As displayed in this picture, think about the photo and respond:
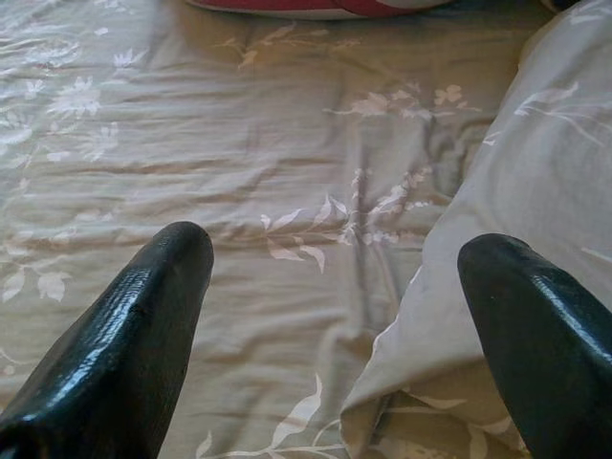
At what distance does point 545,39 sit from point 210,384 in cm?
58.5

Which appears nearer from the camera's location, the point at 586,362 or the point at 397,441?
the point at 586,362

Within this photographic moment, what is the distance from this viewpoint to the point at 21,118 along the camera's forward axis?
0.532 m

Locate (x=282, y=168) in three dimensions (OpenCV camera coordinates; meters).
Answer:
(-0.032, -0.074, 0.484)

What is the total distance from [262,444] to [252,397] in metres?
0.038

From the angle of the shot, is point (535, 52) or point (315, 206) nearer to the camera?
point (315, 206)

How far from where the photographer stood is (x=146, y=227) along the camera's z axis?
0.437 meters

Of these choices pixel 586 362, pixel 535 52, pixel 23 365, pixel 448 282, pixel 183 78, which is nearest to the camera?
pixel 586 362

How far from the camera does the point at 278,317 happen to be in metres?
0.380

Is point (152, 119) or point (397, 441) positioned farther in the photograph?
point (152, 119)

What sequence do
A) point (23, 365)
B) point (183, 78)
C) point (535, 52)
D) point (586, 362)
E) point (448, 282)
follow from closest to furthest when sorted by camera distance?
point (586, 362) < point (448, 282) < point (23, 365) < point (535, 52) < point (183, 78)

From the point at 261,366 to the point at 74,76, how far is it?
0.524 meters

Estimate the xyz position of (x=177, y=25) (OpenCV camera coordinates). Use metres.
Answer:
(-0.221, -0.342, 0.649)

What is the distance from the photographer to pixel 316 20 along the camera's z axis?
644 millimetres

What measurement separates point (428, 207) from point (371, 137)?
0.416 feet

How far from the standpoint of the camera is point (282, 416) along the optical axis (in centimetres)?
33.5

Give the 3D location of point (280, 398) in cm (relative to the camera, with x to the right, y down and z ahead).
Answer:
(-2.4, 15.1, 34.2)

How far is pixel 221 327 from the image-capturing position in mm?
374

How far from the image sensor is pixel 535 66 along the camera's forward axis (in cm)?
48.3

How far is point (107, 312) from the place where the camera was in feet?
0.208

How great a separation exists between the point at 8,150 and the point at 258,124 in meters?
0.326

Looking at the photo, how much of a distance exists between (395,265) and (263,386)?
7.14 inches

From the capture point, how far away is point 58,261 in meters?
0.414
